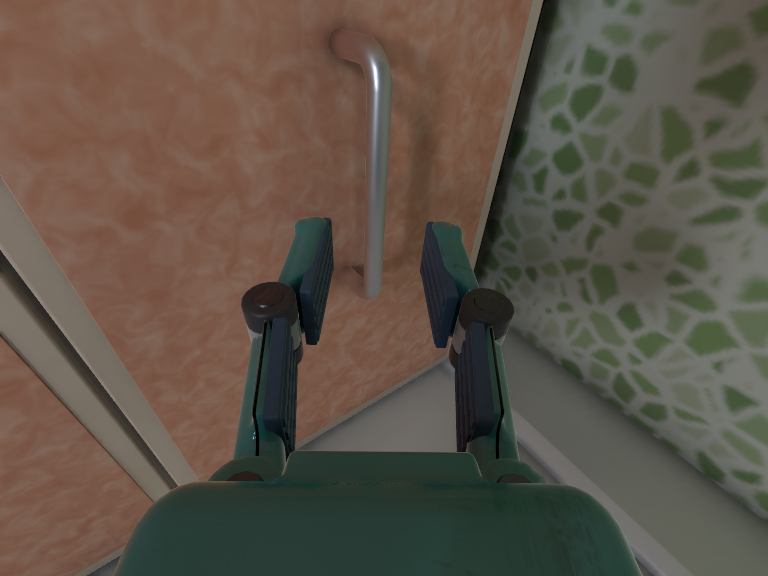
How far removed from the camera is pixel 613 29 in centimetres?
25.3

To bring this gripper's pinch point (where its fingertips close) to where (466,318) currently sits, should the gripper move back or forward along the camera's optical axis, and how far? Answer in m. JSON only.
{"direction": "back", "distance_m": 0.033}

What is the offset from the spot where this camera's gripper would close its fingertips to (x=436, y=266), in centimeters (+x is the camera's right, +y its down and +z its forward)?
(2.0, 0.1, -1.5)

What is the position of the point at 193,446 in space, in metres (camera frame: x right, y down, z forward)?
(-0.122, 0.102, 0.233)

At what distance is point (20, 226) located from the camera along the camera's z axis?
12.3 cm

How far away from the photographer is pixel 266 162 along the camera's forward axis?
160mm

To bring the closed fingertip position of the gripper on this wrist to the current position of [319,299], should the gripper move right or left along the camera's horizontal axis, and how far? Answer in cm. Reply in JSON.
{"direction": "left", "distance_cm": 1.9}

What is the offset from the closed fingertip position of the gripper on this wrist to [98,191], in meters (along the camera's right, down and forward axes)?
(-0.100, -0.027, -0.006)

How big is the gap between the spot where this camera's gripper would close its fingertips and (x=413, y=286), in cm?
14.7

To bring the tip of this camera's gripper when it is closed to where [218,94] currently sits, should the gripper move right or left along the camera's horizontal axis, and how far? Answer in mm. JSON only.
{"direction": "left", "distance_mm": 60}

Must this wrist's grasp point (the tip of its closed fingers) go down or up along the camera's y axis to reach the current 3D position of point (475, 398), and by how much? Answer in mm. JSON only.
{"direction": "down", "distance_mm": 33}

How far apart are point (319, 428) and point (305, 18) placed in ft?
0.941

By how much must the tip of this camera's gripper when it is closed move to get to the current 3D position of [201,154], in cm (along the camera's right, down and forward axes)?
(-7.0, -4.5, 0.7)

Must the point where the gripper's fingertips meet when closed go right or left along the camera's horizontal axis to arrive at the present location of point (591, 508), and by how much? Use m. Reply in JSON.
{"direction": "right", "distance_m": 0.032}

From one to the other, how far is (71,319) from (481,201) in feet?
0.818

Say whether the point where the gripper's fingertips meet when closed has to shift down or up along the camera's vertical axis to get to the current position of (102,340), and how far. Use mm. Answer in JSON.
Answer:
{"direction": "down", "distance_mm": 31}

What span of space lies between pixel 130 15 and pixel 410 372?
1.043 ft

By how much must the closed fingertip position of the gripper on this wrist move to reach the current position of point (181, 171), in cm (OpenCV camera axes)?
(-7.7, -3.8, 0.6)

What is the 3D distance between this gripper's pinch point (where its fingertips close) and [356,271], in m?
0.098

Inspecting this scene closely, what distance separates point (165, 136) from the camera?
0.436ft
